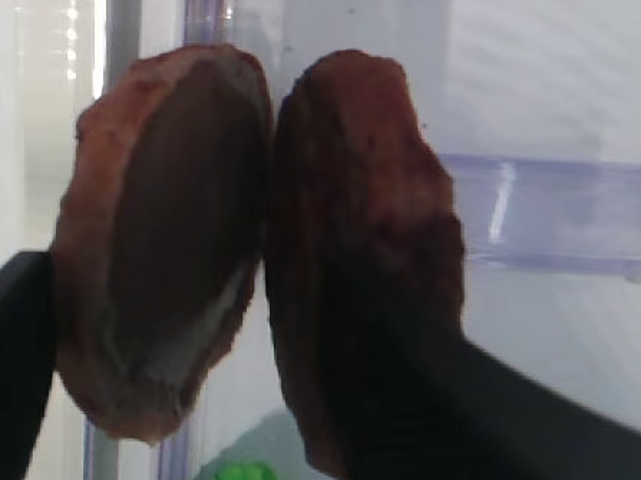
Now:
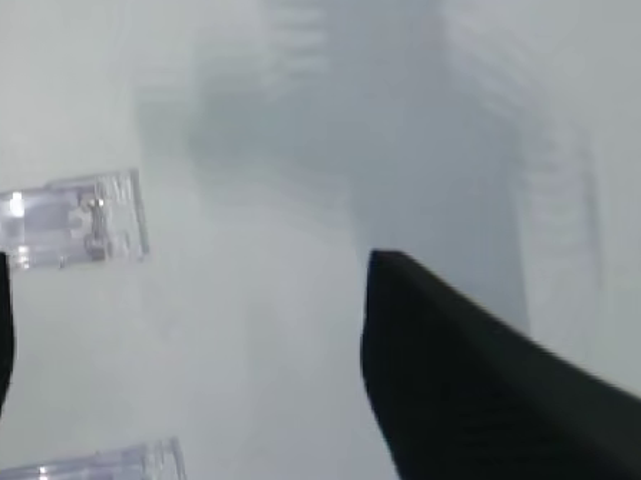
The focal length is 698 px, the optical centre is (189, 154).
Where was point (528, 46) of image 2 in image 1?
out of view
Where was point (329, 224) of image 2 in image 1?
out of view
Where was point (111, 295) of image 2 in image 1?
out of view
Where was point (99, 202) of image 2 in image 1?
out of view
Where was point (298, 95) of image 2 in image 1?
out of view
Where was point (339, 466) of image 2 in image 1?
out of view
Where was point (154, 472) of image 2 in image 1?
out of view
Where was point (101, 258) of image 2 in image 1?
out of view
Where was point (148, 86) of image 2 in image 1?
out of view
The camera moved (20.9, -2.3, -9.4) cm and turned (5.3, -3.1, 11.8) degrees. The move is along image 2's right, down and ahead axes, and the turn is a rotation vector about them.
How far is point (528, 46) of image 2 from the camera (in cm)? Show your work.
Same point in image 1: out of view, so can't triangulate
Depth ≈ 28.5 cm
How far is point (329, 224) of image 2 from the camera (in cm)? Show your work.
Same point in image 1: out of view, so can't triangulate
Depth ≈ 29.7 cm
